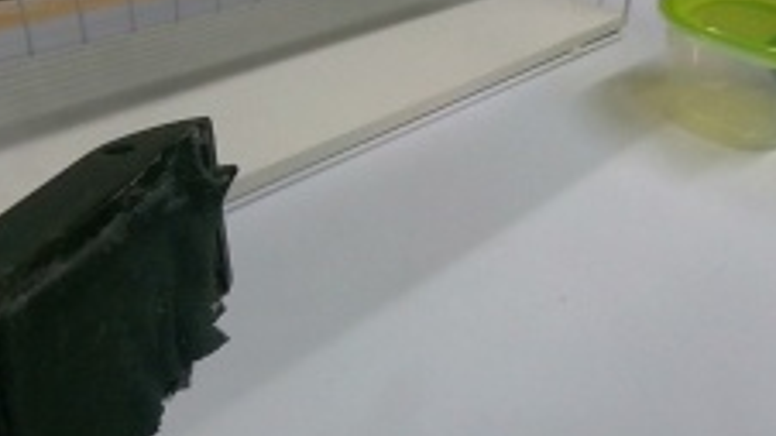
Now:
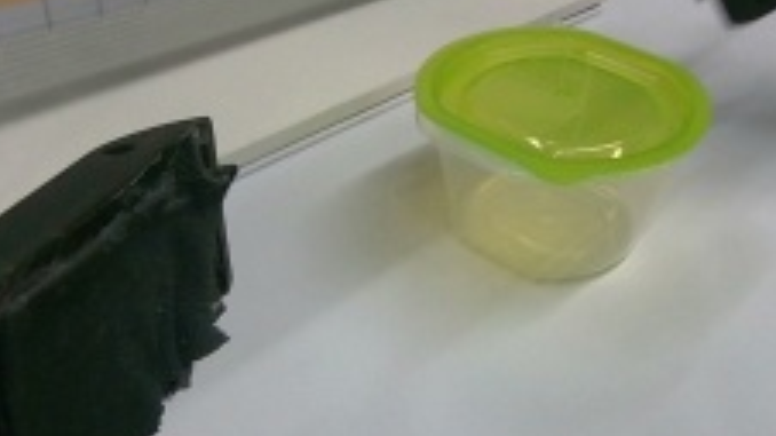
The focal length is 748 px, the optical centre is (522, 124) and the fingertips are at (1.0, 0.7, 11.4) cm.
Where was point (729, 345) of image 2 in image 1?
[744, 365]
